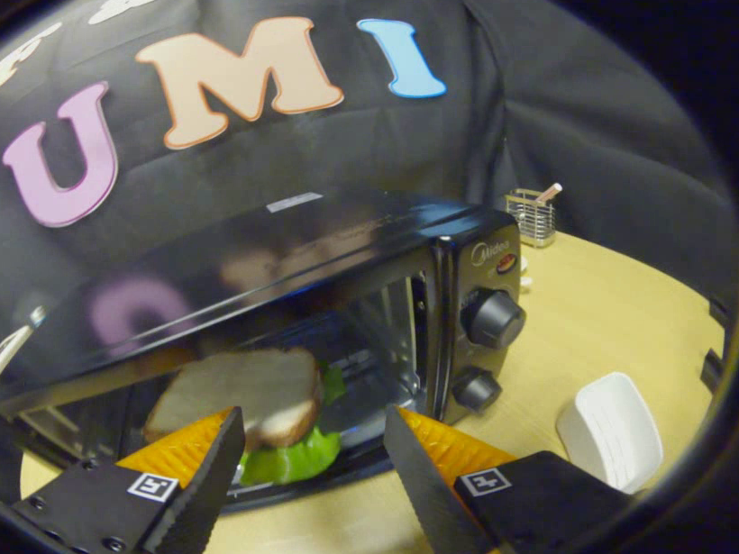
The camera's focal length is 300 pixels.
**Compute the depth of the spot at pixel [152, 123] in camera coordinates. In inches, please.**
Around 14.1 inches

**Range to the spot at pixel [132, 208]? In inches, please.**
Around 16.0 inches

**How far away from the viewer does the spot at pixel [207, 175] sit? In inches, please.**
Around 17.9 inches

